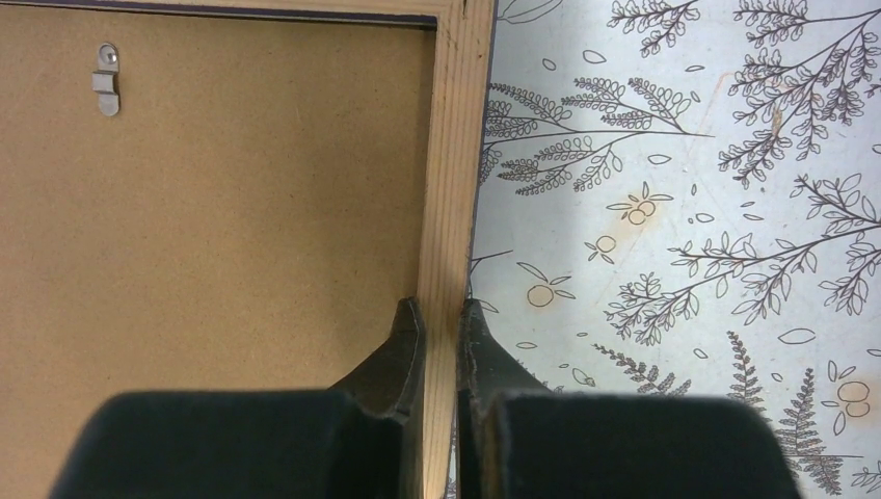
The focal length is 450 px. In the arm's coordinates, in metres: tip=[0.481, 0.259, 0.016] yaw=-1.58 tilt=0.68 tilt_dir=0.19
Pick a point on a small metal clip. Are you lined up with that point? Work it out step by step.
Small metal clip: pixel (108, 56)
Spot straight below the gripper: (442, 309)
Gap right in the image ≈ -0.111 m
Gap up in the image ≈ 0.083 m
Image right, in the arm's axes = (cos(yaw), sin(yaw)) = (cos(-1.58), sin(-1.58)) = (-0.009, -1.000)
Image up, in the arm's axes = (-sin(yaw), cos(yaw)) = (1.000, -0.009)
Move = gap right · image right + gap up · image up = -0.111 · (-0.009, -1.000) + 0.083 · (1.000, -0.009) = (0.084, 0.110) m
Goal = tip + move = (0.481, 0.259) + (0.084, 0.110) = (0.565, 0.369) m
Distance to move = √(0.084² + 0.110²) = 0.138 m
Lined up (within 0.02 m)? 0.138 ≥ 0.02, so no
